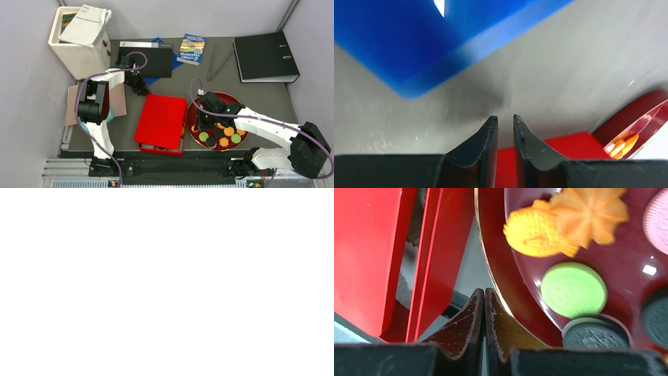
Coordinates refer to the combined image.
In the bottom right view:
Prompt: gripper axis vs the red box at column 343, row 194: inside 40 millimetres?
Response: no

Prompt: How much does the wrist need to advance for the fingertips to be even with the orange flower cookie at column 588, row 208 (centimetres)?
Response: roughly 3.2 centimetres

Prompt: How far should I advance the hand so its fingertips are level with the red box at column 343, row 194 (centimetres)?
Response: roughly 4.4 centimetres

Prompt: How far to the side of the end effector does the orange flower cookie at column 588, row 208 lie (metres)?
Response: right: 0.057 metres

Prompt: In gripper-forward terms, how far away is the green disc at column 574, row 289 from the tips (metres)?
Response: roughly 0.020 metres

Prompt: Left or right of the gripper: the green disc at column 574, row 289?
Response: right

